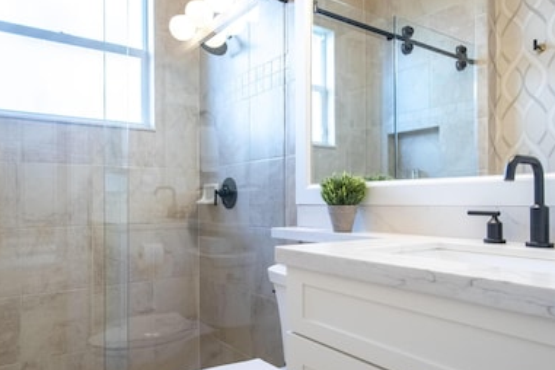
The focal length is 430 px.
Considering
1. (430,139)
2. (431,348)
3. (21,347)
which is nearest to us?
(431,348)

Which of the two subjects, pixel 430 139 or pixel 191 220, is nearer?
pixel 430 139

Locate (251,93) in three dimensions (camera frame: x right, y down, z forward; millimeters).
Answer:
(-129, -441, 2074)

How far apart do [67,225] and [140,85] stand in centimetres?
78

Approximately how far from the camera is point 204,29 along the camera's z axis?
2.17 m

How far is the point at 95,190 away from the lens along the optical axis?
7.11 ft

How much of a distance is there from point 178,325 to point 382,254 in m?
1.55

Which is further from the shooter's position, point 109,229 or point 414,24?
point 109,229

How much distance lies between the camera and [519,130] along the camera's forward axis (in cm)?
116

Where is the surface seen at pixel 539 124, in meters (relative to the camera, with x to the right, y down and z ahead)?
(0.68, -0.16, 1.12)

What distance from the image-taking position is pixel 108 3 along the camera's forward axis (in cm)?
198

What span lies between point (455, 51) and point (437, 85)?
109 mm

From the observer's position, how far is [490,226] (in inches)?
43.6

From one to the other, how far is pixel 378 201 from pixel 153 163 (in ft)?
4.05

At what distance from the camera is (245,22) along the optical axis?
2.07 meters

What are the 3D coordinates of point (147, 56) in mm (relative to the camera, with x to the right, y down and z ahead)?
(-651, -646, 2136)

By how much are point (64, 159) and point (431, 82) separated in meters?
1.73

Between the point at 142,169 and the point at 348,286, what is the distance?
1599mm

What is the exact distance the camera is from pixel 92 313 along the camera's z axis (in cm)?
213

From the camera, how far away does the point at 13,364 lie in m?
1.96

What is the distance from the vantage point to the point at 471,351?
2.09 feet

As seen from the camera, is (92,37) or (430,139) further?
(92,37)

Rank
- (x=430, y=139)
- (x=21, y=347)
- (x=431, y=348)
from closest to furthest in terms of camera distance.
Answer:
(x=431, y=348), (x=430, y=139), (x=21, y=347)
